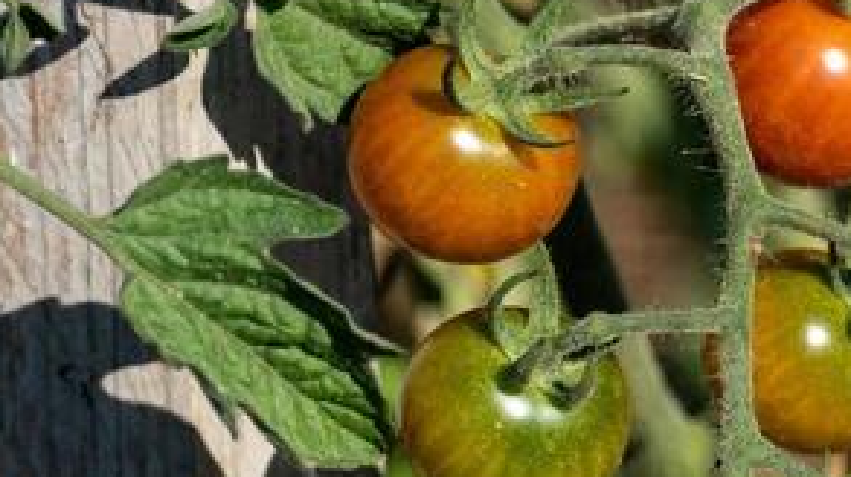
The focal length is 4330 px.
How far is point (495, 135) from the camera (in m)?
0.560
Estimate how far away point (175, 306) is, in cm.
55.6
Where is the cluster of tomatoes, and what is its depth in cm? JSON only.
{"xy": [576, 414], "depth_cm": 55.9}
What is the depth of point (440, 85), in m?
0.564
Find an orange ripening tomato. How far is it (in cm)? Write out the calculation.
Pixel: (454, 164)
Edges: (355, 114), (562, 216)
Span in the image = √((562 - 355)² + (216 - 114)²) = 231 px
Real span ≈ 3.0 cm
Distance = focal length · real span / span in the image = 4330 · 3.0 / 231 = 56.2 cm
